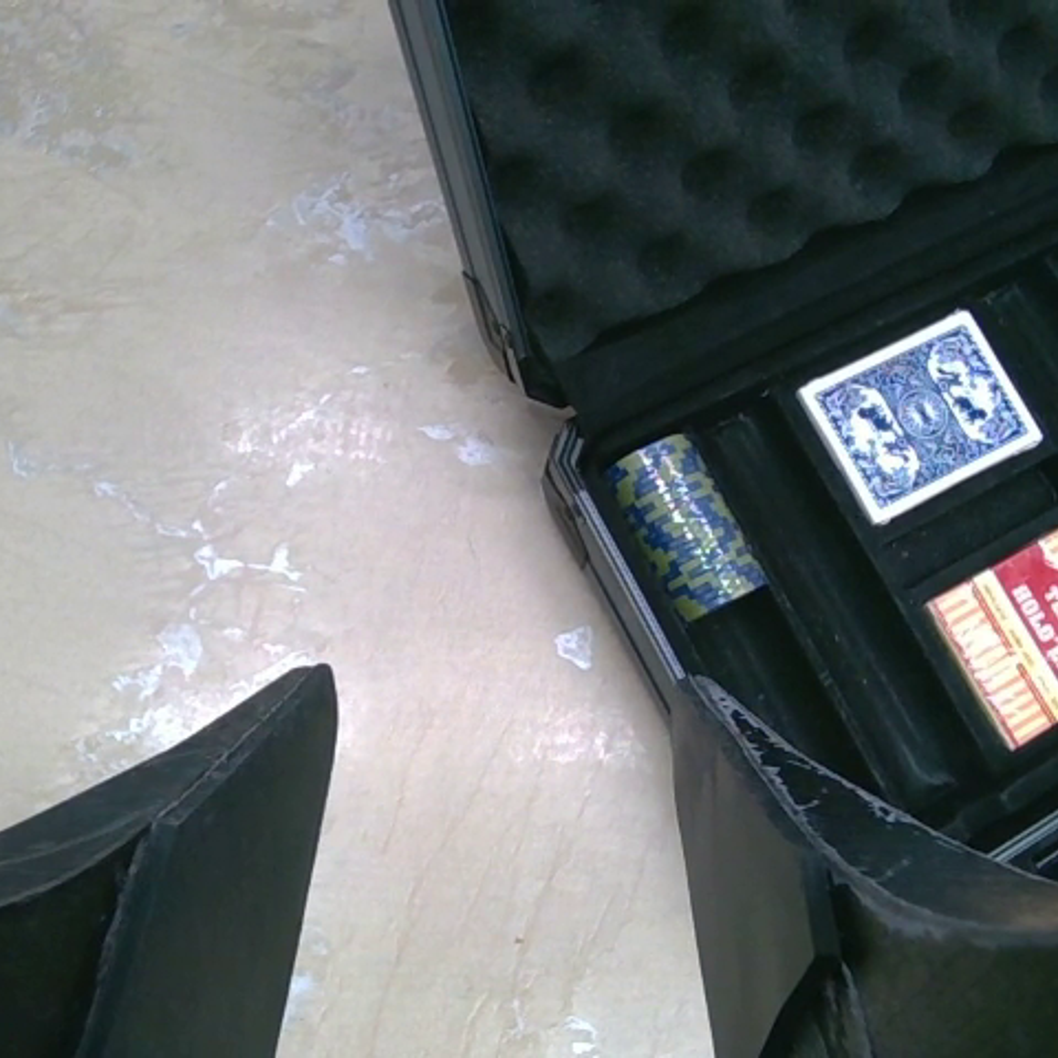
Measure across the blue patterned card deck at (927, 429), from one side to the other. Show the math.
Actual size ≈ 6.4 cm
Opposite edges: (886, 348), (955, 484)
Size in the image = √((955 - 886)² + (484 - 348)²) = 153 px
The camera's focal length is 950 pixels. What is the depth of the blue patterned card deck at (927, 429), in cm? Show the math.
Depth = focal length · actual size / size in the image = 950 · 6.4 / 153 = 39.7 cm
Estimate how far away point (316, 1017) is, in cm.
34.3
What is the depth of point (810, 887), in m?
0.072
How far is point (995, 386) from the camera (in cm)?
40.8
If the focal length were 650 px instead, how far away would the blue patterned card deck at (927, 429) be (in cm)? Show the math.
Depth = focal length · actual size / size in the image = 650 · 6.4 / 153 = 27.2 cm
